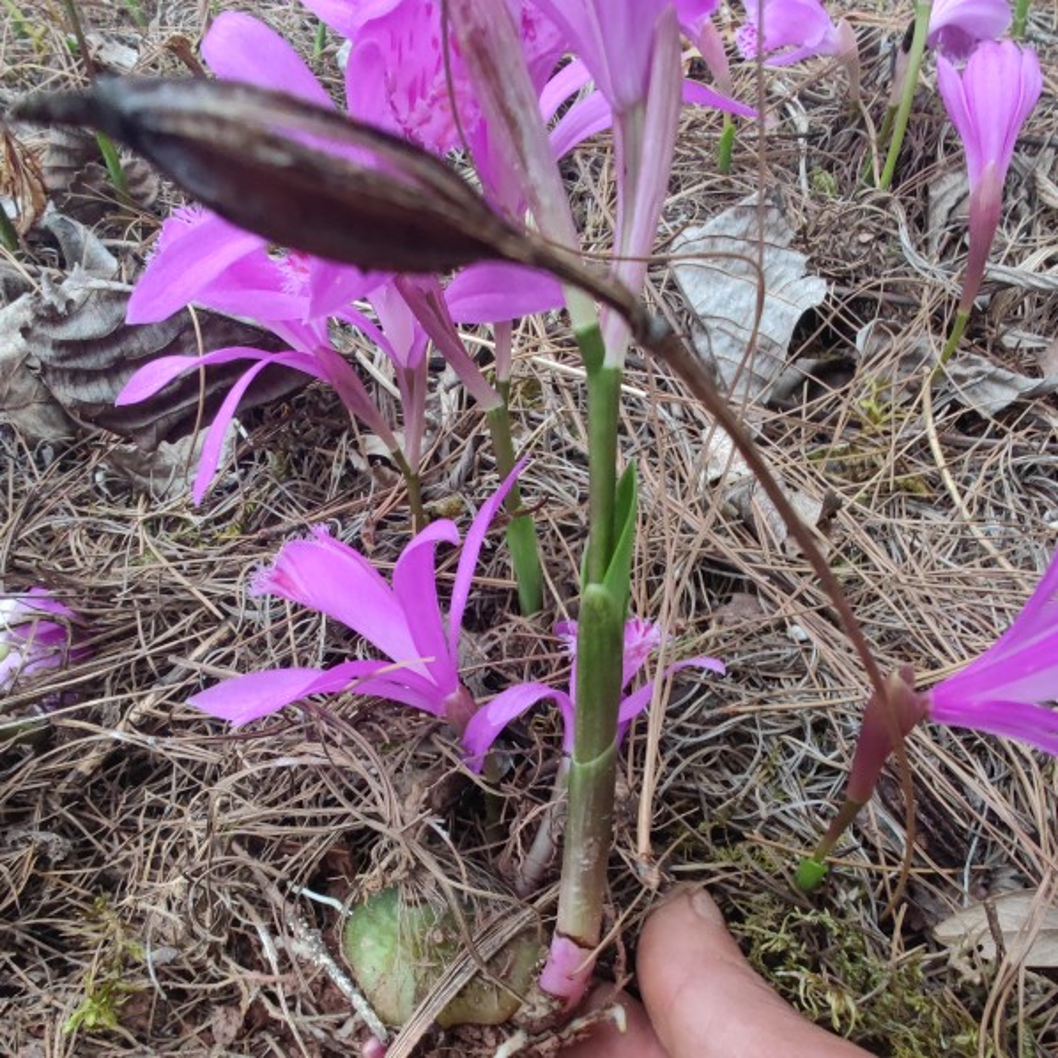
In this photo, of the dried seed pod and the white dry leaf at (736, 287), the one closer to the camera is the dried seed pod.
The straight-line distance between the green stem at (593, 657) and the dried seed pod at (310, 179) is 0.093m.
The additional distance from the camera to the purple petal at (275, 690), beyond the surface at (407, 176), is 0.091m.
Of the surface at (18, 487) and the green stem at (593, 657), the more distant from the viewpoint is the surface at (18, 487).
The camera depth at the surface at (471, 292) is 0.221m.
The surface at (620, 52) appears at a camera distance of 0.187m.
